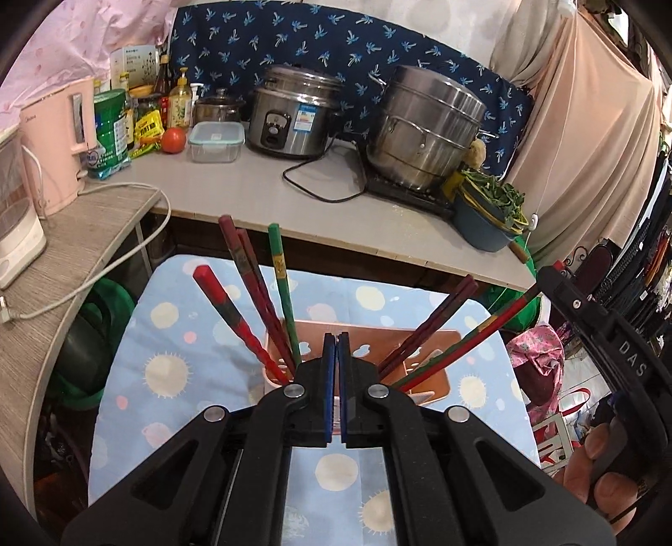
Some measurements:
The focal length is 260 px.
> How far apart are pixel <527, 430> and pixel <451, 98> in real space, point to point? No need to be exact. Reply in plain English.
About 71 cm apart.
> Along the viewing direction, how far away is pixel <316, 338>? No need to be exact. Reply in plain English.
22 cm, roughly.
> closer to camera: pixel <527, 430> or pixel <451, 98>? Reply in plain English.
Pixel <527, 430> is closer to the camera.
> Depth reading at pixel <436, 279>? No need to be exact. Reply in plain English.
I'd estimate 74 cm.
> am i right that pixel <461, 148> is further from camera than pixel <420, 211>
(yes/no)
no
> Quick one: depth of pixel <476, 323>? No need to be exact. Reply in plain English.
It's 47 cm away.
